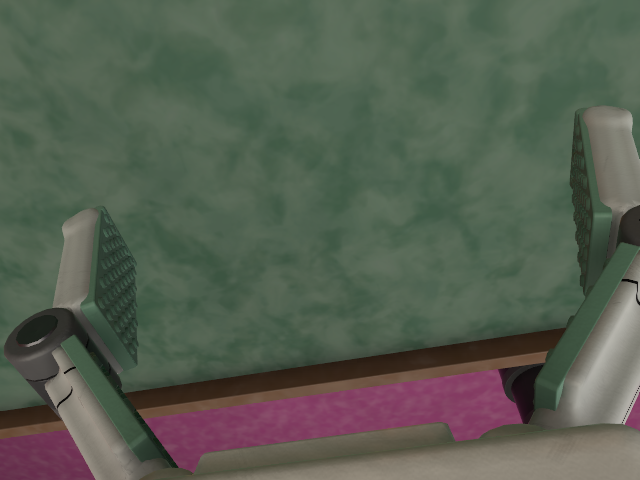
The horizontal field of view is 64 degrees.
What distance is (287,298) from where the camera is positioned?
57.8cm

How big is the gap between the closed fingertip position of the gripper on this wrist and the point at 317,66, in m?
0.294

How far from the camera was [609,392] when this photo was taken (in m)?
0.081

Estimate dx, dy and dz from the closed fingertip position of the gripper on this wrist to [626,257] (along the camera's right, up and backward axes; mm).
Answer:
(52, -18, 63)

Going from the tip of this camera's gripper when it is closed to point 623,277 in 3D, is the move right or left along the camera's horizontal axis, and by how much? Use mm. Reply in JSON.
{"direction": "right", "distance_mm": 49}

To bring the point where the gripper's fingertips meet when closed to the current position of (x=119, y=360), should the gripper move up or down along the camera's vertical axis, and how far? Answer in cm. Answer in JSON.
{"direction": "down", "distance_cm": 4.5}

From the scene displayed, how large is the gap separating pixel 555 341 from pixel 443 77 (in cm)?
34.8

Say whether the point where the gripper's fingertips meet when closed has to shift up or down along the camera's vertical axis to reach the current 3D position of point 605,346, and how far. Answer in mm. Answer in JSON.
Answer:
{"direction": "down", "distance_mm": 32}

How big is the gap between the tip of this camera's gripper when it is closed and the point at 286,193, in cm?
34.1

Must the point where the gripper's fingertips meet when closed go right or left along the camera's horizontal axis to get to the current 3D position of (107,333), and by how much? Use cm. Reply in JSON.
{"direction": "left", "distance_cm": 5.6}

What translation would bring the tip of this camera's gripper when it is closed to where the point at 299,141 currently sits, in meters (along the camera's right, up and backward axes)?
(-0.023, 0.074, -0.305)

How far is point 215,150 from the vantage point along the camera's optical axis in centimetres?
46.8

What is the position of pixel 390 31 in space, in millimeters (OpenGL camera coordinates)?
(56, 165, -406)

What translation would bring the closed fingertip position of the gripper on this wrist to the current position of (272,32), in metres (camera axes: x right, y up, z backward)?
(-0.042, 0.150, -0.248)

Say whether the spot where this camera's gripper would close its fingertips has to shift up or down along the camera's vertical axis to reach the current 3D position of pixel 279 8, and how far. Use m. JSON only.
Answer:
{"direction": "up", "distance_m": 0.164}

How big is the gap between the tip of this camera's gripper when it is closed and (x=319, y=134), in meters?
0.311

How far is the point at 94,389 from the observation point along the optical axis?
0.321 feet

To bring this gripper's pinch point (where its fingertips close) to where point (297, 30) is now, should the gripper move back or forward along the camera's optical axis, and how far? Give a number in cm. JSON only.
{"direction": "forward", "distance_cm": 24.8}

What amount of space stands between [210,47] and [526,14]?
0.249 metres

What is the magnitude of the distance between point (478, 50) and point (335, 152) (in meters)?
0.146
